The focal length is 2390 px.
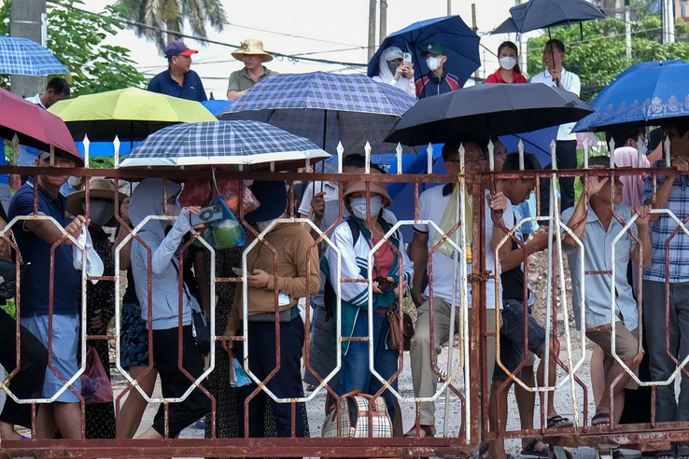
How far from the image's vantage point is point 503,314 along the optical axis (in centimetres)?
1320

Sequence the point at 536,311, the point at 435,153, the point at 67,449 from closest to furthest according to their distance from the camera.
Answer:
the point at 67,449 → the point at 435,153 → the point at 536,311

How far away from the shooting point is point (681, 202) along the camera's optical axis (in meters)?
13.4

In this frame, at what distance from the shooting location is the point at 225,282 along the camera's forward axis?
1244 cm

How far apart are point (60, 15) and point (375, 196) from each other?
12.1 m

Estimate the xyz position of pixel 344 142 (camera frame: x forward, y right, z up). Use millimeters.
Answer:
(16164, 3, 590)

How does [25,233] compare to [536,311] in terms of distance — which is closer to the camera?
[25,233]

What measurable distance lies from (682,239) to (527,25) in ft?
25.1

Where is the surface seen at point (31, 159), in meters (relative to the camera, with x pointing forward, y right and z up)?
(17.18, -2.25, 0.50)

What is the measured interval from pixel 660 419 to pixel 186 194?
11.2 feet

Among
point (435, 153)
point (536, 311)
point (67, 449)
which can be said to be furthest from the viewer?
point (536, 311)

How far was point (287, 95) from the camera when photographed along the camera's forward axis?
13741 millimetres

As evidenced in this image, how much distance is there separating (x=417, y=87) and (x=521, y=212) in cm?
514

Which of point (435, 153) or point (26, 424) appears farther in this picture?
point (435, 153)

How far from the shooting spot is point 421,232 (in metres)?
13.4

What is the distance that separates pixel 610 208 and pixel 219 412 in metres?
2.53

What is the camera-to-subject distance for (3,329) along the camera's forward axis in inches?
490

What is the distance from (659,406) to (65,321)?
347cm

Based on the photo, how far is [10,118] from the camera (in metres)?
11.4

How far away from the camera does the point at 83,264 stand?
11830 millimetres

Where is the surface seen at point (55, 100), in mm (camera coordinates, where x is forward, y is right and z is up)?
(18480, -2233, 999)

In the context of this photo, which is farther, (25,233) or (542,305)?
(542,305)

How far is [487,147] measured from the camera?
13038mm
